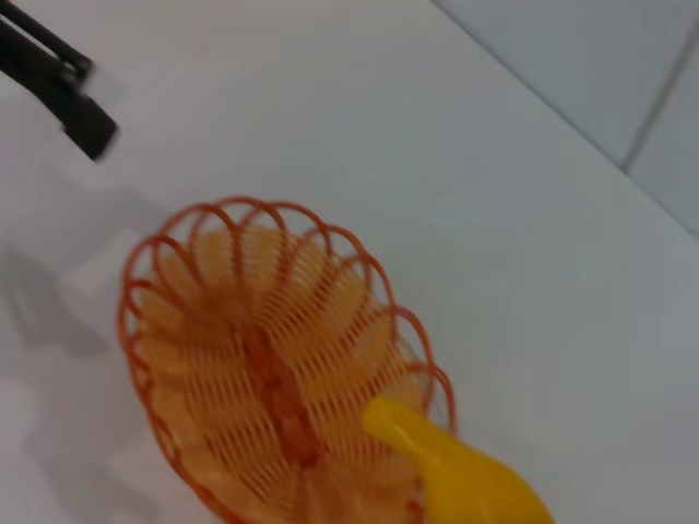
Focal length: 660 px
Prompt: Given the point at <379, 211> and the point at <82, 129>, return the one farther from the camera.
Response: The point at <379, 211>.

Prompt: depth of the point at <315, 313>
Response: 13.5 inches.

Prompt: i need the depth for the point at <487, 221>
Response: 16.7 inches.

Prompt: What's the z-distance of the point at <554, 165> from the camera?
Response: 18.6 inches.

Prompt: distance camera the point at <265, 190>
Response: 16.4 inches.

